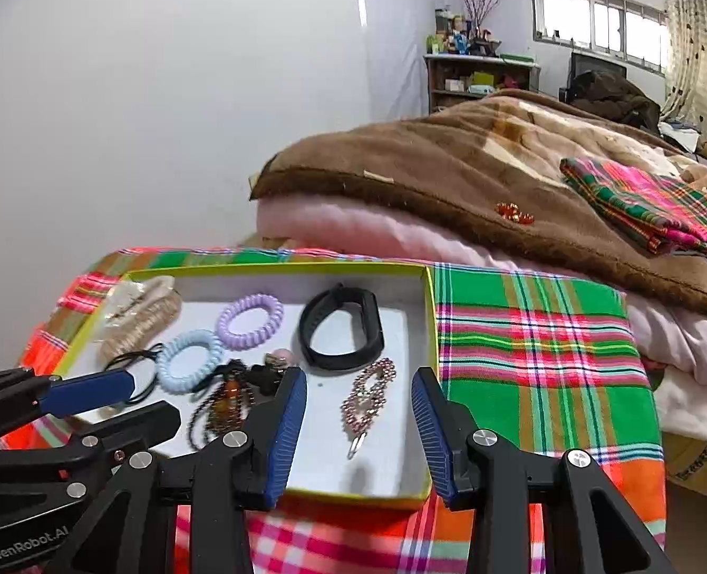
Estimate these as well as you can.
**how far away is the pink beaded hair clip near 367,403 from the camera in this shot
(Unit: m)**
0.175 meters

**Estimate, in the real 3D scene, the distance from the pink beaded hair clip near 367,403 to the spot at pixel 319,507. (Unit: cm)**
6.5 centimeters

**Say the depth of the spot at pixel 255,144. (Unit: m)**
1.062 meters

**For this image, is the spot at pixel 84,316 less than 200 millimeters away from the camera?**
No

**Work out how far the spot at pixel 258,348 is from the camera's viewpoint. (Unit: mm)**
215 millimeters

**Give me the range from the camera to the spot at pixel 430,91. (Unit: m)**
1.877 meters

